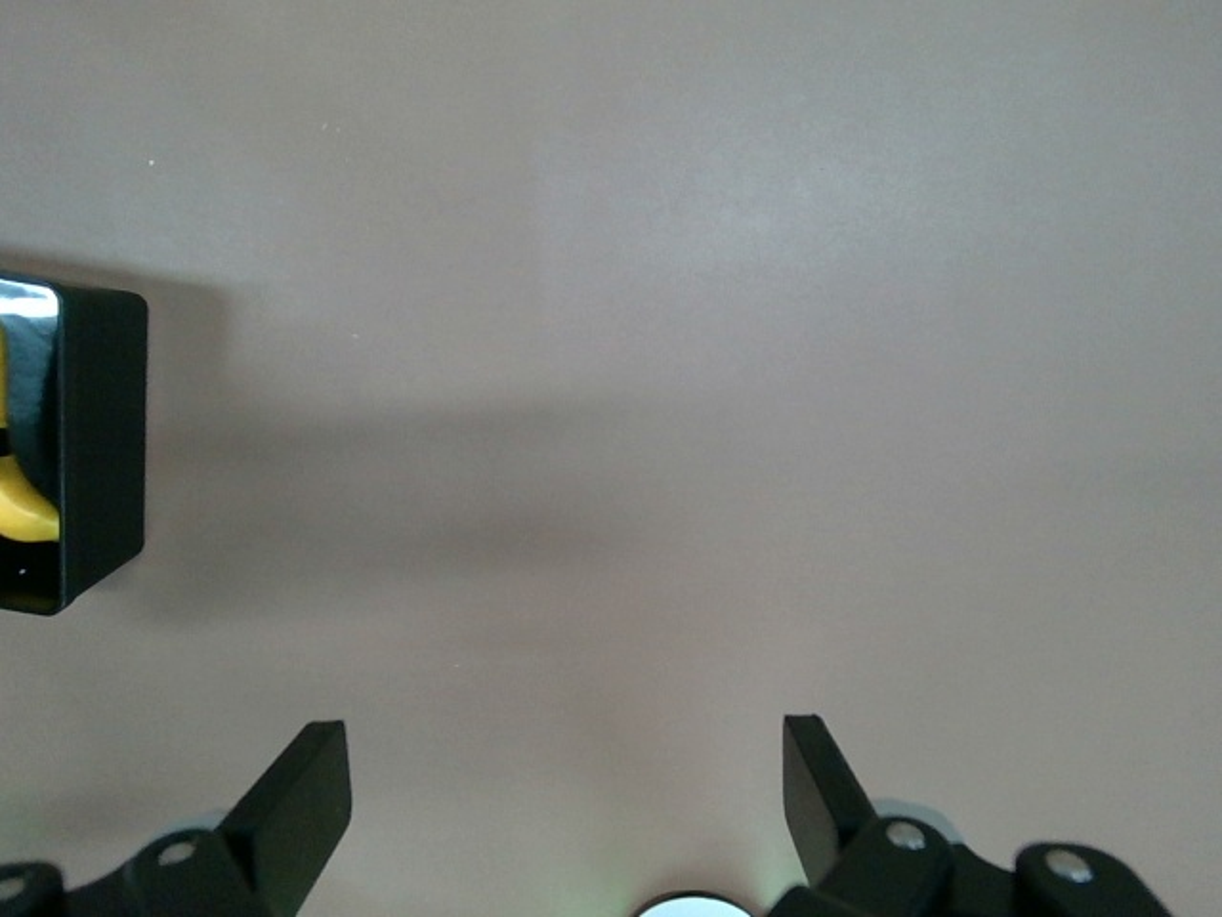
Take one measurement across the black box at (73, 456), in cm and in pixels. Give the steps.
Physical size: about 22.7 cm
Edges: (73, 287), (73, 598)
Size in the image = 598 - 287 = 311 px
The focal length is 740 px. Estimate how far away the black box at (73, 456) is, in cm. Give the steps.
Distance = focal length * physical size / size in the image = 740 * 22.7 / 311 = 54.0 cm
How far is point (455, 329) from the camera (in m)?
0.58
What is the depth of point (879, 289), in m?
0.56
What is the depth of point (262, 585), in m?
0.64
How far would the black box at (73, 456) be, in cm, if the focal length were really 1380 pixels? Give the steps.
Distance = focal length * physical size / size in the image = 1380 * 22.7 / 311 = 100.7 cm
